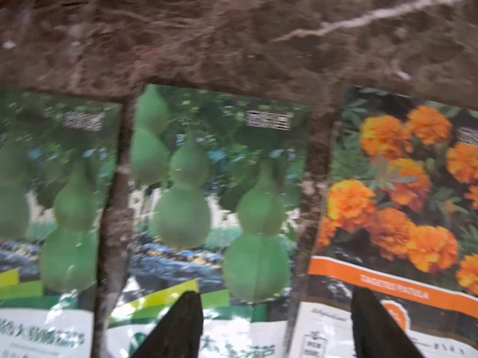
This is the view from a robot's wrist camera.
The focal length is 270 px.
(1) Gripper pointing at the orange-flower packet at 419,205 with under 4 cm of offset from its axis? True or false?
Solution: False.
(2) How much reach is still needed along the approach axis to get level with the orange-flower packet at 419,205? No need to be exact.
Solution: Close to 3 in.
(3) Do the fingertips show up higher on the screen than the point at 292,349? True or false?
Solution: True.
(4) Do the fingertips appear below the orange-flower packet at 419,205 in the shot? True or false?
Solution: True.
